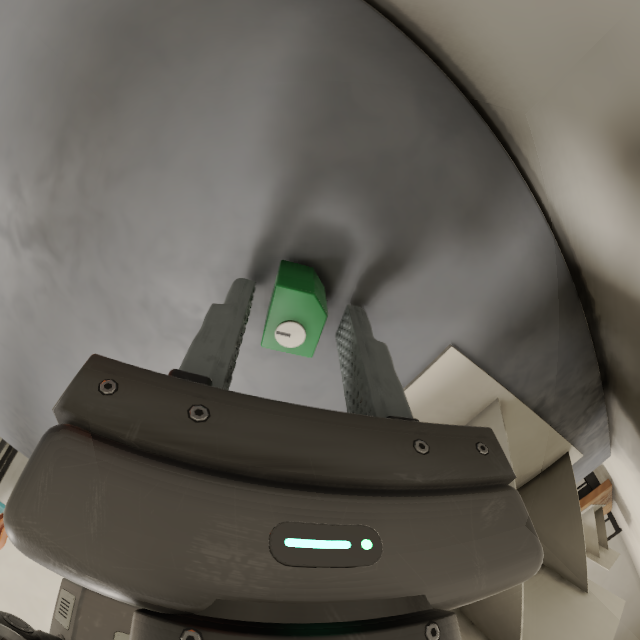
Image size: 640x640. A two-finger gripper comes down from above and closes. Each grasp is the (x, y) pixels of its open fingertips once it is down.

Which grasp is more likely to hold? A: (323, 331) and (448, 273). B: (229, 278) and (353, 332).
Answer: B

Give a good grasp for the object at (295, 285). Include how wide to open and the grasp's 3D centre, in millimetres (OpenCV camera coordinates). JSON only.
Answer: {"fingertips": [[250, 288], [341, 310]], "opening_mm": 49, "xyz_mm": [-12, -10, 156]}

